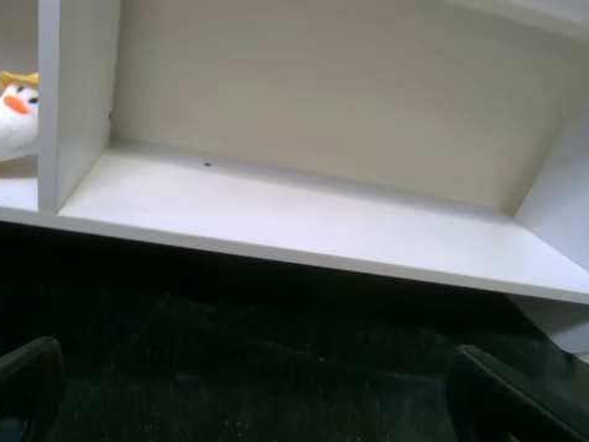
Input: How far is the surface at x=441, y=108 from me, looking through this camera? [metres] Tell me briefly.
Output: The depth is 0.522 metres.
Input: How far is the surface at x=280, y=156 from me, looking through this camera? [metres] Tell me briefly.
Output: The depth is 0.509 metres.
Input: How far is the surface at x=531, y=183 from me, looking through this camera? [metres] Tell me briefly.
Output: The depth is 0.598 metres.
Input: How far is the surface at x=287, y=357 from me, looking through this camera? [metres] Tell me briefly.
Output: The depth is 0.349 metres.
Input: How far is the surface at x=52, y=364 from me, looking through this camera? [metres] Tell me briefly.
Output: The depth is 0.086 metres.
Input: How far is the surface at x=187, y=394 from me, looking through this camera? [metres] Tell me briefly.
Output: The depth is 0.283 metres.
